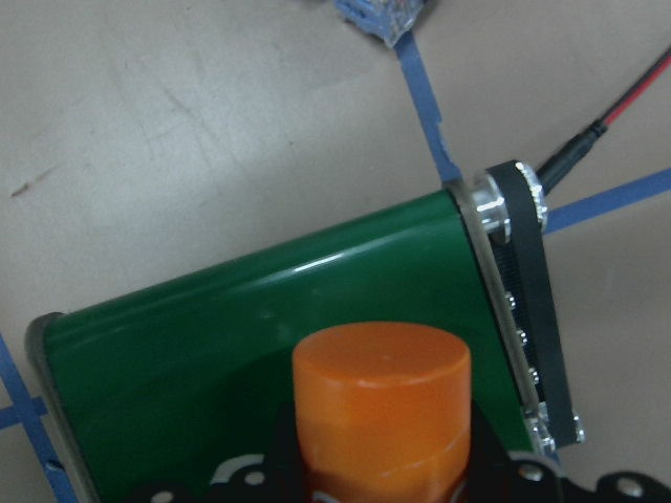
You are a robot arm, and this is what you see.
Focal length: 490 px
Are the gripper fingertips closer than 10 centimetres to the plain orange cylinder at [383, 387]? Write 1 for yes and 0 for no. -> 1
